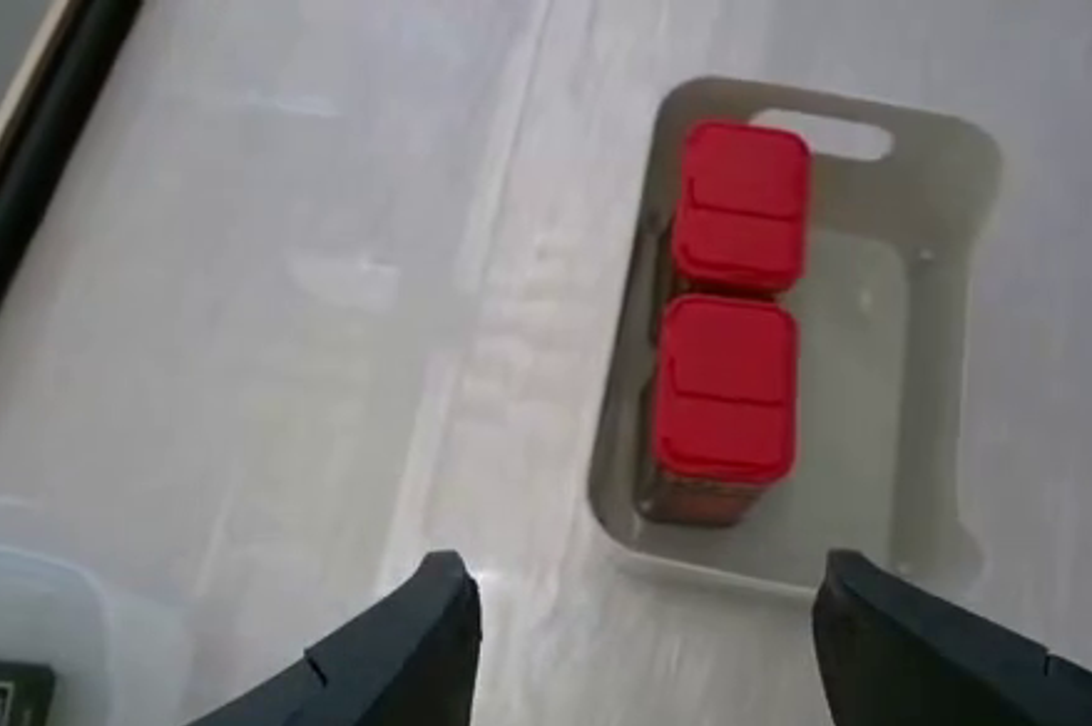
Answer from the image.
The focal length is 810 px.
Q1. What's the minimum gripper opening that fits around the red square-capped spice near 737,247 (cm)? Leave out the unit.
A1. 4.6

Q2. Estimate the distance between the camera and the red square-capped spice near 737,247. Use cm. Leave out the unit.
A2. 28.7

